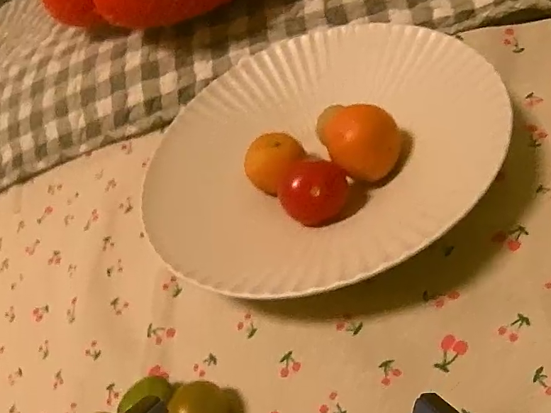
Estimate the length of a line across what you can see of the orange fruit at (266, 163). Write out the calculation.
True span ≈ 3.5 cm
Opposite edges: (252, 183), (288, 134)
Span in the image = √((288 - 252)² + (183 - 134)²) = 61 px
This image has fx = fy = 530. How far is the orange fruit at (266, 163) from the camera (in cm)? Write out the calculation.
Depth = focal length · true span / span in the image = 530 · 3.5 / 61 = 30.4 cm
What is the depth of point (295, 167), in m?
0.273
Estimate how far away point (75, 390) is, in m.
0.289
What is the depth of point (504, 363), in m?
0.211
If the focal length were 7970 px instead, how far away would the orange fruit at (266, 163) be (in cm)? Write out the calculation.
Depth = focal length · true span / span in the image = 7970 · 3.5 / 61 = 457.3 cm
